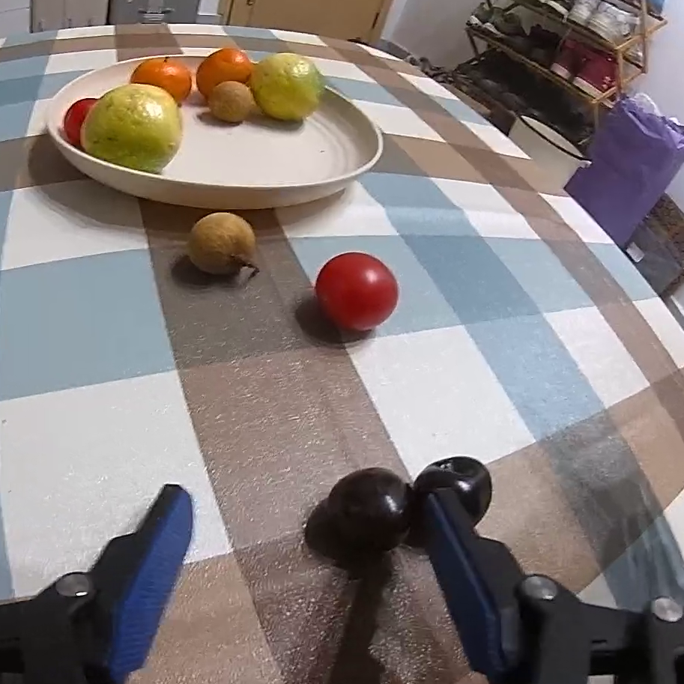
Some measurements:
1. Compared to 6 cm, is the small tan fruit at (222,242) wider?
No
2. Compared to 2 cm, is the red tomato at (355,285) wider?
Yes
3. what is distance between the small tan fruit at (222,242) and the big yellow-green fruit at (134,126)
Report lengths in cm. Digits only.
7.1
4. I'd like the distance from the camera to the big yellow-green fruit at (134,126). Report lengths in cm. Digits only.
16.7
